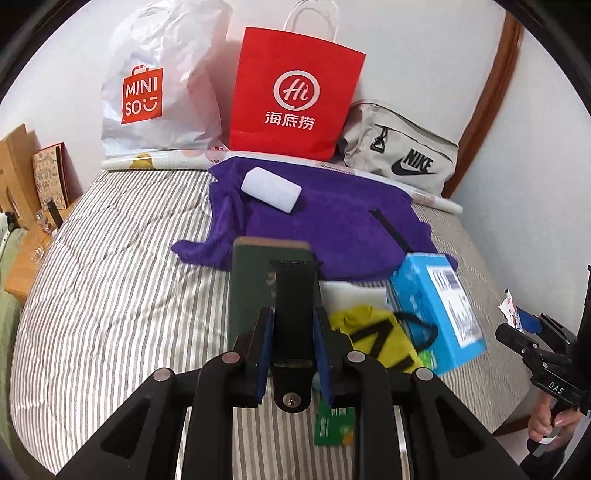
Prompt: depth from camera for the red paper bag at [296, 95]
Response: 0.345m

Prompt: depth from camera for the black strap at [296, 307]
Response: 0.118m

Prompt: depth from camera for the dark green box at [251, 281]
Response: 0.184m

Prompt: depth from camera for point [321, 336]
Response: 0.096m

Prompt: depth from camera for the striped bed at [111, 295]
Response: 0.195m

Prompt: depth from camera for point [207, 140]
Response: 0.368m

